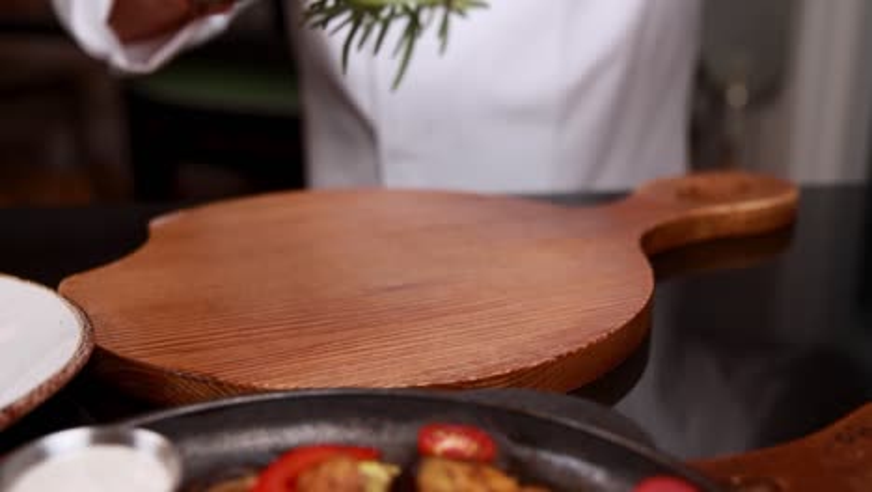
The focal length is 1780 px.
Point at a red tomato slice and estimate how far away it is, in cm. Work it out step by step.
Pixel: (455, 442)
Endpoints: (418, 437), (494, 448)
Apparent size = sqrt((494 - 418)**2 + (448 - 437)**2) = 77 px
Real size ~ 3.1 cm
Depth = focal length * real size / apparent size = 1780 * 3.1 / 77 = 71.7 cm
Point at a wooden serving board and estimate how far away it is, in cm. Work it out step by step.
Pixel: (401, 286)
Endpoints: (94, 325), (792, 218)
Apparent size = sqrt((792 - 94)**2 + (325 - 218)**2) = 706 px
Real size ~ 37.6 cm
Depth = focal length * real size / apparent size = 1780 * 37.6 / 706 = 94.8 cm
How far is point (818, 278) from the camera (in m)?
1.080
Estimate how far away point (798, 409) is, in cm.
88.4
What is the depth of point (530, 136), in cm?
135.9
